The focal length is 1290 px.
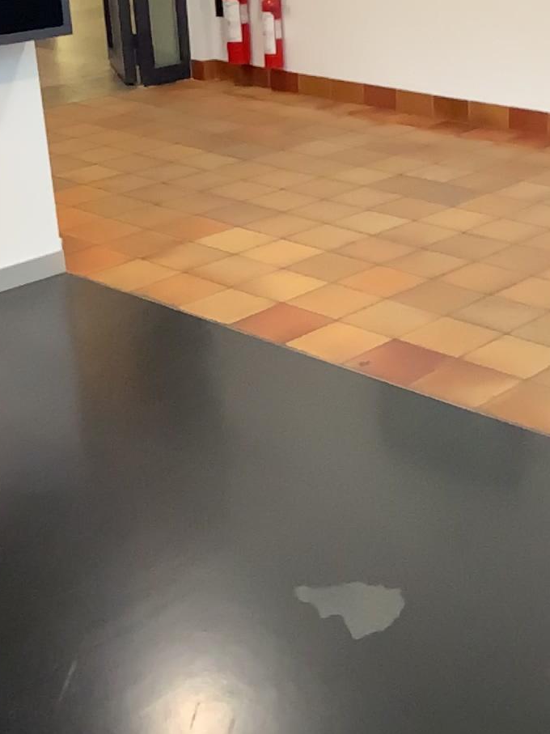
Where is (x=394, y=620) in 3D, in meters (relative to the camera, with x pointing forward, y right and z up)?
(2.60, 0.24, -0.51)

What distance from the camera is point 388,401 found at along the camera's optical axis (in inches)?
140

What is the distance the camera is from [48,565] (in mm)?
2859

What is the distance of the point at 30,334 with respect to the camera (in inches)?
162

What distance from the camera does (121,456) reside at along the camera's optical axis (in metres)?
3.32

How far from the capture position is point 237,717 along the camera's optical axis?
7.71 ft

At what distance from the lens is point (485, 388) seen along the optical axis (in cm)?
360

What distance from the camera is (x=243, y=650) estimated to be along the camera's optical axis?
8.30 ft

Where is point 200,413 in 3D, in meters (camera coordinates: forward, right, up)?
(3.53, -0.20, -0.13)

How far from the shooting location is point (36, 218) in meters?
4.60

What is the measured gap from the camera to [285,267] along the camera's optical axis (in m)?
4.57
